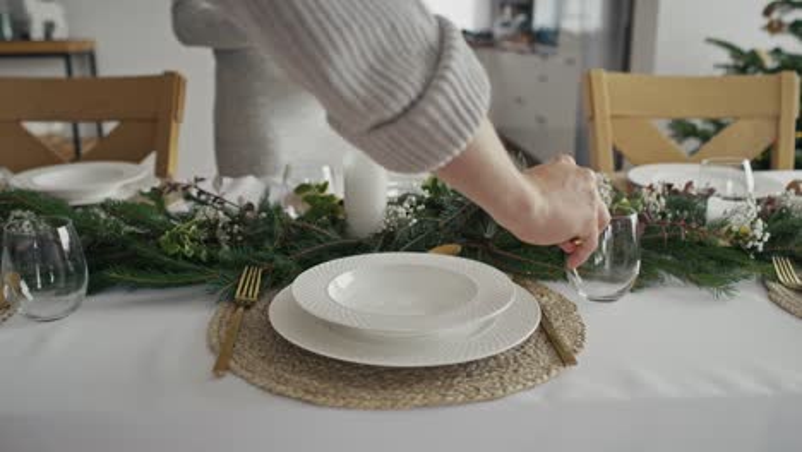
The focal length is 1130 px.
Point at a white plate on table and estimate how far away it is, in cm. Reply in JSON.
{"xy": [406, 348], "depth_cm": 114.1}
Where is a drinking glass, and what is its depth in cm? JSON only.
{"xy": [610, 262], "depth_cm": 127.3}
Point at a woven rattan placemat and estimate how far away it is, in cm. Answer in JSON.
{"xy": [393, 384], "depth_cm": 110.9}
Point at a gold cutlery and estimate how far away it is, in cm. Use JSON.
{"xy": [235, 319], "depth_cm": 123.2}
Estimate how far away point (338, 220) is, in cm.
149.3
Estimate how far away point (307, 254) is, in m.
1.39
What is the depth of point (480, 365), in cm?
113.9
